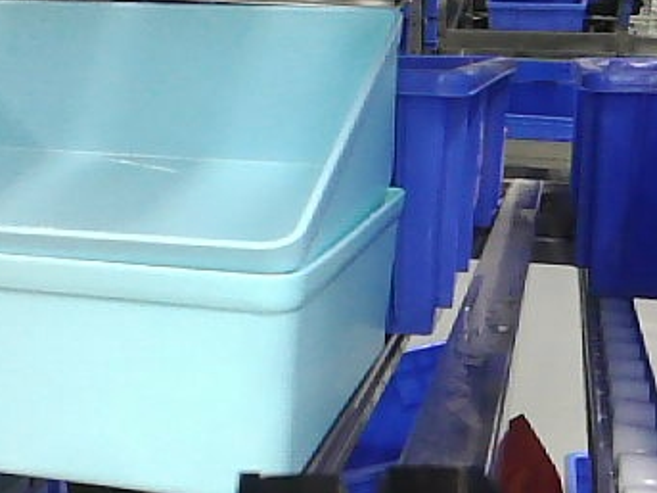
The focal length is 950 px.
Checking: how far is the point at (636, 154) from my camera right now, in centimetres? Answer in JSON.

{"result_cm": 70.9}

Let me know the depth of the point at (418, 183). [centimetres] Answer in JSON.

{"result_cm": 59.3}

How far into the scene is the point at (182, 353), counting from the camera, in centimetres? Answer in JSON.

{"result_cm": 37.4}

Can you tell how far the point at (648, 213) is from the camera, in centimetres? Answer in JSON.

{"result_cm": 71.9}

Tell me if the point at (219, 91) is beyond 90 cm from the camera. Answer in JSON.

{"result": false}

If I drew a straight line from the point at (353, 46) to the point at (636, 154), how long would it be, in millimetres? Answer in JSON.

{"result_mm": 276}

